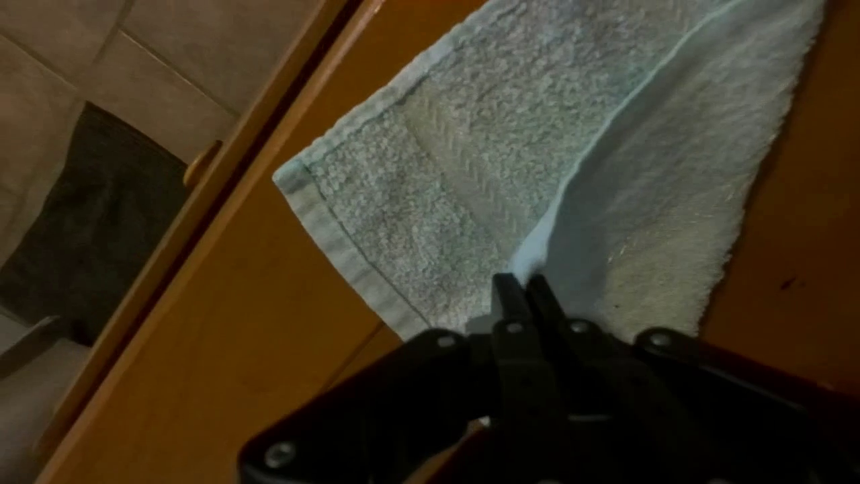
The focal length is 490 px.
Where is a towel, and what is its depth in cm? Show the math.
Location: (557, 154)
Edges: (277, 170), (758, 170)
Size in the image = 758 - 277 = 481 px
True size ≈ 19.4 cm
Distance from the camera = focal length × true size / size in the image = 490 × 19.4 / 481 = 19.8 cm
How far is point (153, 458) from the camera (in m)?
0.26
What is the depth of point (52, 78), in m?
1.04
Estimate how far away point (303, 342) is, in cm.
23.4
